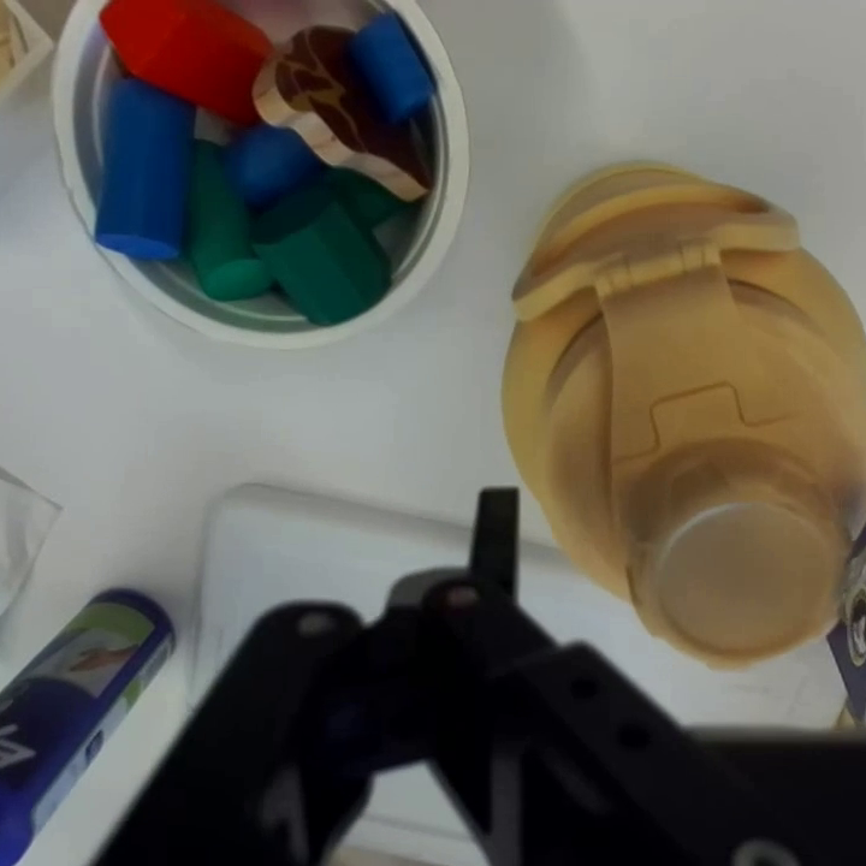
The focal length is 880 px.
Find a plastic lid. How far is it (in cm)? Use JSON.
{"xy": [743, 573], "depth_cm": 14.3}
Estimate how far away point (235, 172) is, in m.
0.34
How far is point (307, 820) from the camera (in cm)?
9.6
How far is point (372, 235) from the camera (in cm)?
33.2
